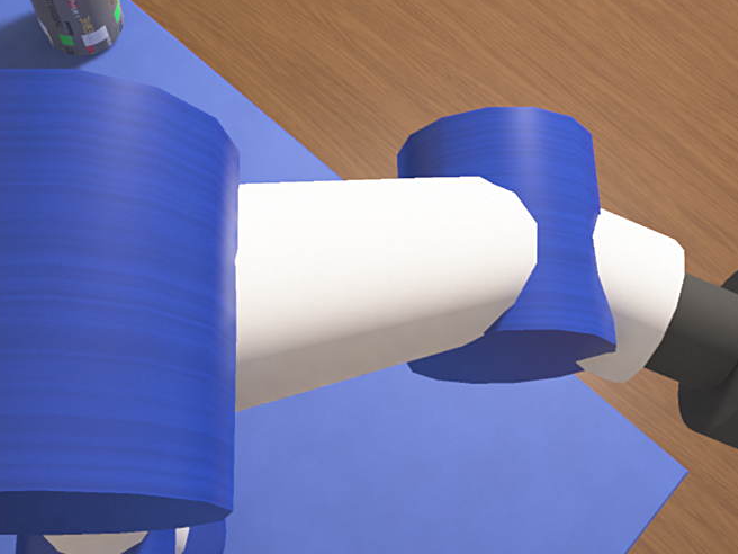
In this image, the depth of the spot at x=443, y=369 is roughly 44.5 centimetres.
Relative to the camera, the spot at x=126, y=338 sits at a depth of 22.3 centimetres.
From the viewpoint of this photo, the spot at x=28, y=285 is 21.9 centimetres away.
